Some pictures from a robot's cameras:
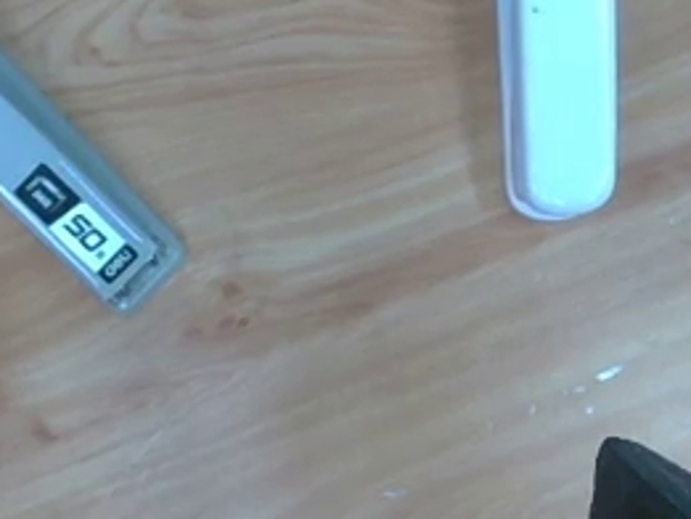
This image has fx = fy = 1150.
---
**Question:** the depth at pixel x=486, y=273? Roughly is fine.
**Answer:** 38 centimetres

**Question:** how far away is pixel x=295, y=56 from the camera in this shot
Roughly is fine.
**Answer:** 38 centimetres

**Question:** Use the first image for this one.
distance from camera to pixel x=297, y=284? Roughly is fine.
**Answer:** 38 centimetres

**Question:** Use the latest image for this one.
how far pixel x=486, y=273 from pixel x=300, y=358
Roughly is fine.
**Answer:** 7 centimetres

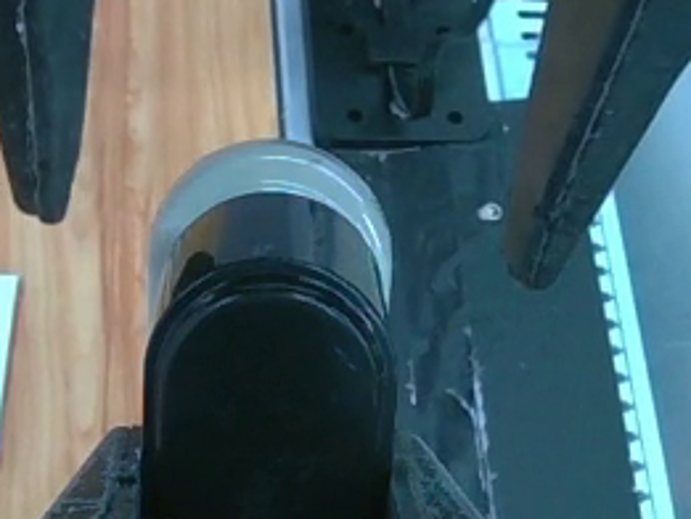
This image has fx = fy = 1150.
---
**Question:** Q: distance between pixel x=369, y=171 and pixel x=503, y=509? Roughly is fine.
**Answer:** 14 centimetres

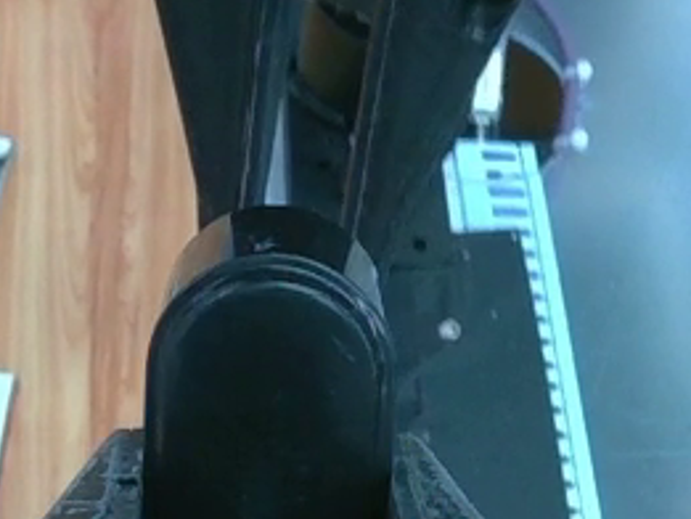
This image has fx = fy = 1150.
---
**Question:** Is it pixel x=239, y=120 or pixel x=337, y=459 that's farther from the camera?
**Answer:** Pixel x=239, y=120

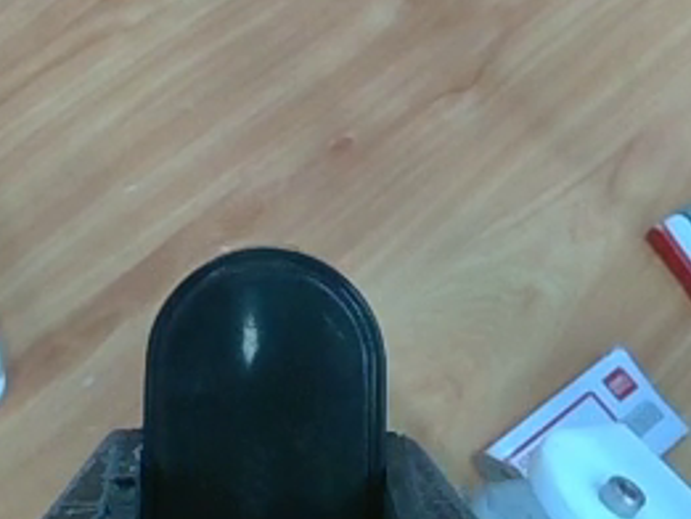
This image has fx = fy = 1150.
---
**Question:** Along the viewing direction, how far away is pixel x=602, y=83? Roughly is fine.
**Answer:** 48 centimetres

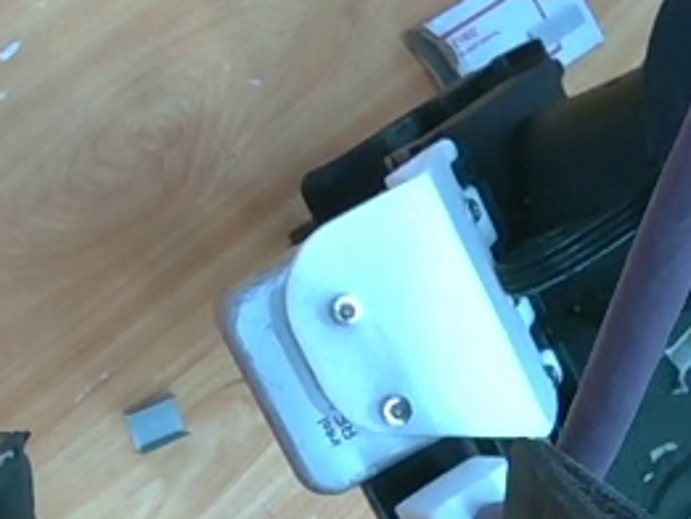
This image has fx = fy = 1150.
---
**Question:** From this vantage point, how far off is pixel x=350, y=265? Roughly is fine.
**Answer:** 20 centimetres

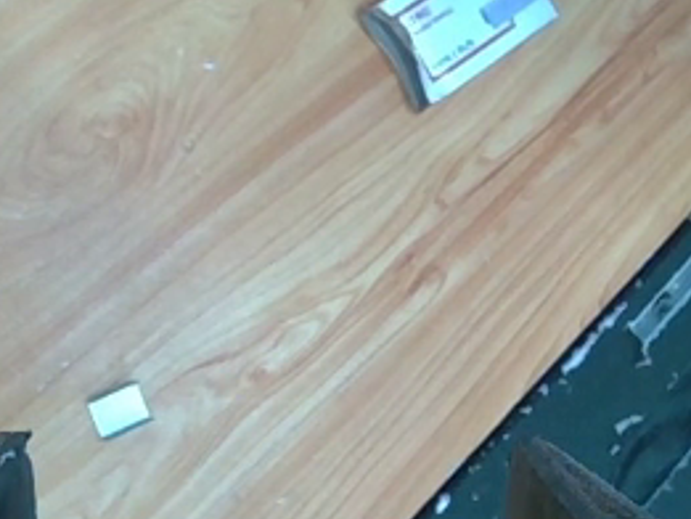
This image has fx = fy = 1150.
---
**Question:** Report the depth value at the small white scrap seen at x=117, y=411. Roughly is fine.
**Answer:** 34 centimetres

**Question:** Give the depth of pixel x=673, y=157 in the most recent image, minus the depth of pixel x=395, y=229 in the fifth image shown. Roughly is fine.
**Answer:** 27 centimetres

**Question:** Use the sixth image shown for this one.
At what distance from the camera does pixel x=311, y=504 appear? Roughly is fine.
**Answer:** 37 centimetres

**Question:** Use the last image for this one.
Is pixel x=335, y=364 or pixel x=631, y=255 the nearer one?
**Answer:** Pixel x=335, y=364

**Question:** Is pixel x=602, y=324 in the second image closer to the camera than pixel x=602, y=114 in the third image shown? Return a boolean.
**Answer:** True

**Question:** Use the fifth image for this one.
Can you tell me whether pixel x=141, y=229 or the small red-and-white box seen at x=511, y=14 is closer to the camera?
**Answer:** Pixel x=141, y=229

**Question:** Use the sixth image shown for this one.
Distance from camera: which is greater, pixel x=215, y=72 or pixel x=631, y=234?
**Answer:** Pixel x=631, y=234

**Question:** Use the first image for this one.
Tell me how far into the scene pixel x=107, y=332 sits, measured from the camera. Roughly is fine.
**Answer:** 38 centimetres

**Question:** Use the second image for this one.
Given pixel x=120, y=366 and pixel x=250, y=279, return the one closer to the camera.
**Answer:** Pixel x=250, y=279

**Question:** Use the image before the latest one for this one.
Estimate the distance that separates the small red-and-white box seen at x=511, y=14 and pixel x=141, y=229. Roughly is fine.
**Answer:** 15 centimetres

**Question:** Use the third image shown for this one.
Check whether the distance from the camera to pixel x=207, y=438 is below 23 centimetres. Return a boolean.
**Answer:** True

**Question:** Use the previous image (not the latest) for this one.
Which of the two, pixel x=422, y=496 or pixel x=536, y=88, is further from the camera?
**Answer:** Pixel x=536, y=88

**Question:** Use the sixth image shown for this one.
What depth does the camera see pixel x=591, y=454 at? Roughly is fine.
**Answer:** 43 centimetres

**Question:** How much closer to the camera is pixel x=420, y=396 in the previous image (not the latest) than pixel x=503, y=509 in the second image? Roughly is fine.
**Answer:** 20 centimetres

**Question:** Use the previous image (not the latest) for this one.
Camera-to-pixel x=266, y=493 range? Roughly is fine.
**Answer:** 36 centimetres

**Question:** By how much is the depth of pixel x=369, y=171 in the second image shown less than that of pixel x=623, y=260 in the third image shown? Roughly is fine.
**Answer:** 7 centimetres

